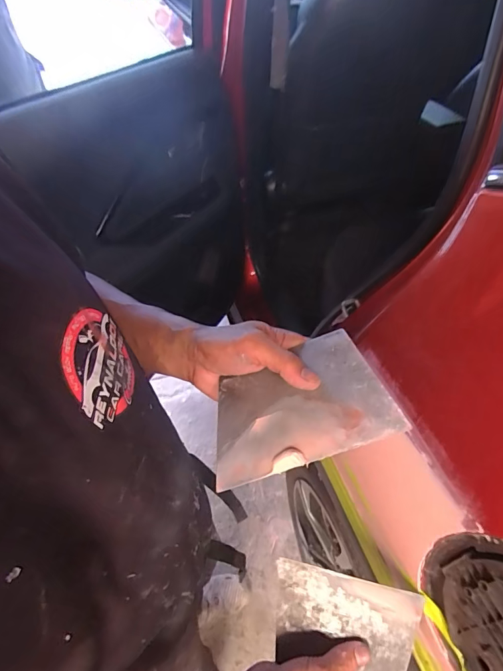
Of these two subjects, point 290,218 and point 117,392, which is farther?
point 290,218

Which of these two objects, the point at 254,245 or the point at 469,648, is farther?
the point at 254,245

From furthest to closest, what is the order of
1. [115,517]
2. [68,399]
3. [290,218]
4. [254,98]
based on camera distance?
[290,218] > [254,98] > [115,517] > [68,399]

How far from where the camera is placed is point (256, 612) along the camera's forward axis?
43.24 inches

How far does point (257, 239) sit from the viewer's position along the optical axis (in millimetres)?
1693

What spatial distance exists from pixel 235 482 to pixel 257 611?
111.7cm

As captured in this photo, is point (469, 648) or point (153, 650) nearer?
point (469, 648)

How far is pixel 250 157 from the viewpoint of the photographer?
1217 mm

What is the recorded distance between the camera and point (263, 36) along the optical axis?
1.033 metres

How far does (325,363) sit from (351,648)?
0.893ft

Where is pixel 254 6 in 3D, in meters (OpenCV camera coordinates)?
(0.011, -0.778, 1.005)

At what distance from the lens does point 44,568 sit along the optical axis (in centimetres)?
20.4

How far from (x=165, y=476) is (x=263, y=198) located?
1426mm

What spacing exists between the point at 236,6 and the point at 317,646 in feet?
3.725

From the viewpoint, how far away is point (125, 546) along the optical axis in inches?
10.81

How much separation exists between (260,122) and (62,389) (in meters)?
1.134

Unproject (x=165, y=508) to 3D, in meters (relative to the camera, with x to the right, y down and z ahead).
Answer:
(-0.072, 0.147, 0.311)

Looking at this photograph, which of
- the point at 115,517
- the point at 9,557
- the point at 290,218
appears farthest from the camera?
the point at 290,218

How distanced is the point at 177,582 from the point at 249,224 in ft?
4.925

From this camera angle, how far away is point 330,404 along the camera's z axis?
0.281m

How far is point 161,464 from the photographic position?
31.7cm

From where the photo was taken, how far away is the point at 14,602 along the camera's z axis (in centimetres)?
18.7

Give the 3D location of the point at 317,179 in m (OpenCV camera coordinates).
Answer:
(0.250, -0.572, 1.483)
